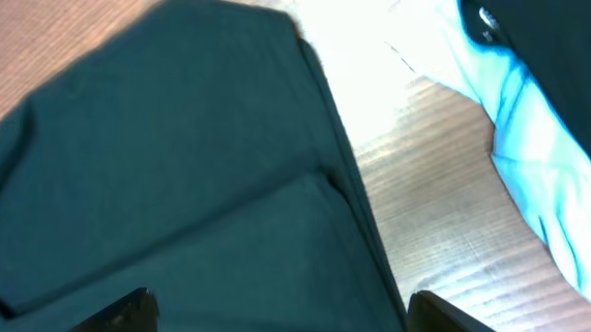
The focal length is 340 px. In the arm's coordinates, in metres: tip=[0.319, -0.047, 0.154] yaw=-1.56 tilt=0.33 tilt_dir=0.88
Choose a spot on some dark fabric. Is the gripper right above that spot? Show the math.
Dark fabric: at (161, 179)
Going straight down, the gripper lands at: (338, 187)
Error right in the picture: about -0.150 m
Error up in the picture: about -0.003 m
Picture right, in the arm's axes = (cos(yaw), sin(yaw)) = (cos(-1.56), sin(-1.56)) = (0.011, -1.000)
Picture up, in the arm's axes = (-sin(yaw), cos(yaw)) = (1.000, 0.011)
Move = error right * picture right + error up * picture up = -0.150 * (0.011, -1.000) + (-0.003) * (1.000, 0.011) = (-0.005, 0.150) m
Goal = tip + move = (0.319, -0.047) + (-0.005, 0.150) = (0.314, 0.103) m
Length of the move = sqrt((-0.005)^2 + 0.150^2) = 0.150 m
Lined up (within 0.02 m)? 0.150 >= 0.02, so no
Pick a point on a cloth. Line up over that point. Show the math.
Cloth: at (561, 192)
Going straight down, the gripper lands at: (338, 187)
Error right in the picture: about 0.131 m
Error up in the picture: about 0.010 m
Picture right, in the arm's axes = (cos(yaw), sin(yaw)) = (cos(-1.56), sin(-1.56)) = (0.011, -1.000)
Picture up, in the arm's axes = (-sin(yaw), cos(yaw)) = (1.000, 0.011)
Move = error right * picture right + error up * picture up = 0.131 * (0.011, -1.000) + 0.010 * (1.000, 0.011) = (0.011, -0.131) m
Goal = tip + move = (0.319, -0.047) + (0.011, -0.131) = (0.330, -0.178) m
Length of the move = sqrt(0.011^2 + (-0.131)^2) = 0.131 m
Lined up to begin with (within 0.02 m)? 0.131 >= 0.02, so no
